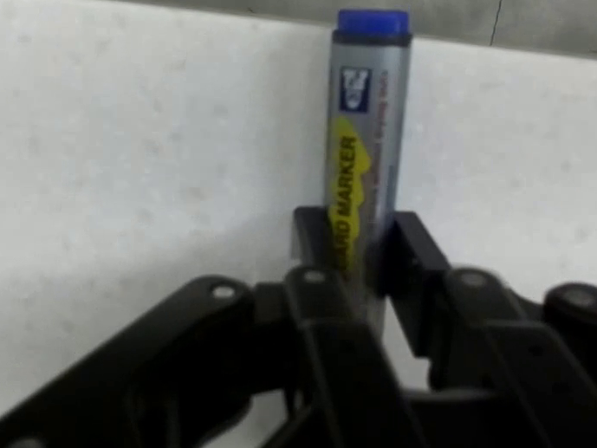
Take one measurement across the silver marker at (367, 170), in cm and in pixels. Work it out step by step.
True span ≈ 1.7 cm
Edge pixels: (327, 167), (397, 173)
Apparent span = √((397 - 327)² + (173 - 167)²) = 70 px
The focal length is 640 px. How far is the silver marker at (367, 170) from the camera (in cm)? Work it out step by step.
Distance from the camera = focal length · true span / apparent span = 640 · 1.7 / 70 = 15.5 cm
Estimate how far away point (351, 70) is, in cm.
14.8
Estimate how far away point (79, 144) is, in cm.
16.6
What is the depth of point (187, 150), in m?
0.168
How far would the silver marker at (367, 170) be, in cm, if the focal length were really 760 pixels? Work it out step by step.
Distance from the camera = focal length · true span / apparent span = 760 · 1.7 / 70 = 18.5 cm
